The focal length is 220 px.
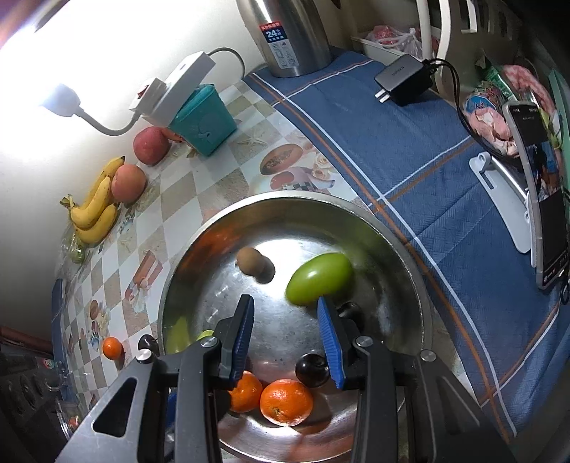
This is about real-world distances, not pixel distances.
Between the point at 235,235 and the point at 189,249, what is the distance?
48 mm

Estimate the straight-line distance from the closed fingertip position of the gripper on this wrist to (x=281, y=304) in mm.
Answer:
58

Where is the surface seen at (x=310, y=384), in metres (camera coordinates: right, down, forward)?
(0.020, 0.104, 0.138)

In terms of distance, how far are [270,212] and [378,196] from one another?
10.1 centimetres

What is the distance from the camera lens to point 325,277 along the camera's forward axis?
15.2 cm

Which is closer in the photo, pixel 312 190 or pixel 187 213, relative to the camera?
pixel 312 190

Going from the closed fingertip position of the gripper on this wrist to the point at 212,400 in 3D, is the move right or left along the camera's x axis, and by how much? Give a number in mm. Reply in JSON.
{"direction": "left", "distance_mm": 25}

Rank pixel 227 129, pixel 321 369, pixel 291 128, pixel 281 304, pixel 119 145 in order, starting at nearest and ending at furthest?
pixel 321 369
pixel 281 304
pixel 291 128
pixel 227 129
pixel 119 145

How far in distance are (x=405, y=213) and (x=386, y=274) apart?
0.06m

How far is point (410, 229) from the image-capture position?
6.52 inches

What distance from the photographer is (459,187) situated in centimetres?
15.8

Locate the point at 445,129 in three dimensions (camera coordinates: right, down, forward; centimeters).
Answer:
(19.2, -13.7, 17.9)

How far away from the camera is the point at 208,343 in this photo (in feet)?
0.26

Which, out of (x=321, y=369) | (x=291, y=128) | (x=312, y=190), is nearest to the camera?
(x=321, y=369)

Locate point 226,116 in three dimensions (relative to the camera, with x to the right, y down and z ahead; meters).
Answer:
(-0.082, -0.184, 0.267)

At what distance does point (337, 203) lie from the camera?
16.0 cm

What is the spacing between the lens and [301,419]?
0.12 metres

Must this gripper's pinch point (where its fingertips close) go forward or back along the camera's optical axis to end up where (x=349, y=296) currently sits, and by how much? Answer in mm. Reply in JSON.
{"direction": "forward", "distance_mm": 37}

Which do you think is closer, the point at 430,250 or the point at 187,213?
the point at 430,250

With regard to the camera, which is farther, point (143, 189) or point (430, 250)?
point (143, 189)

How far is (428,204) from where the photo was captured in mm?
165

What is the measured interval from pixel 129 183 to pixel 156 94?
0.606 ft

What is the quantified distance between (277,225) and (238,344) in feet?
0.43

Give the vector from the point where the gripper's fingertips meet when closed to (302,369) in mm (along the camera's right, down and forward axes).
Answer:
(12, 54, 11)

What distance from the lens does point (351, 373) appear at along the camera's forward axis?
65mm

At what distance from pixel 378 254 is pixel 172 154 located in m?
0.38

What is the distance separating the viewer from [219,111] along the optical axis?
9.95 inches
